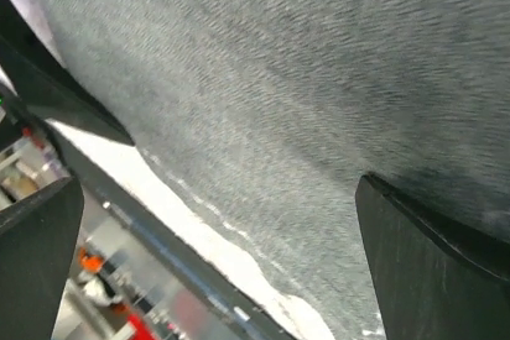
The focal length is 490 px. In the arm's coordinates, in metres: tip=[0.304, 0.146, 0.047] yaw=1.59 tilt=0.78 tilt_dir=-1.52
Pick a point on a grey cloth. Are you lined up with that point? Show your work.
Grey cloth: at (303, 6)
Going straight down, the gripper lands at: (288, 126)
Error right in the image ≈ 0.002 m
Error up in the image ≈ 0.051 m
Image right, in the arm's axes = (cos(yaw), sin(yaw)) = (cos(1.59), sin(1.59)) = (-0.019, 1.000)
Image up, in the arm's axes = (-sin(yaw), cos(yaw)) = (-1.000, -0.019)
Move = error right × image right + error up × image up = 0.002 × (-0.019, 1.000) + 0.051 × (-1.000, -0.019) = (-0.051, 0.001) m
Goal = tip + move = (0.304, 0.146) + (-0.051, 0.001) = (0.253, 0.147) m
Distance to move = √((-0.051)² + 0.001²) = 0.051 m
Lined up (within 0.02 m)? 0.051 ≥ 0.02, so no
